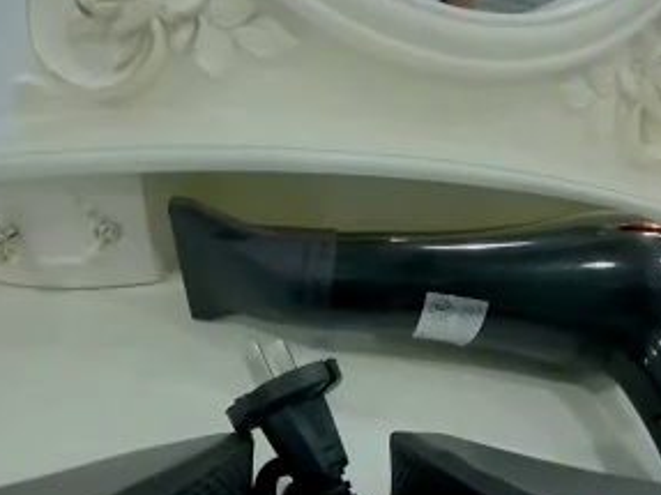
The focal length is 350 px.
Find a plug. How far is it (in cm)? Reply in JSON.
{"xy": [286, 406], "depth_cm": 8.9}
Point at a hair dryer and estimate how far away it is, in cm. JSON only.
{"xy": [620, 295], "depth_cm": 12.8}
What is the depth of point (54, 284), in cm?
18.6
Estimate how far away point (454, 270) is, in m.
0.138
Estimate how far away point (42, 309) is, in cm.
17.8
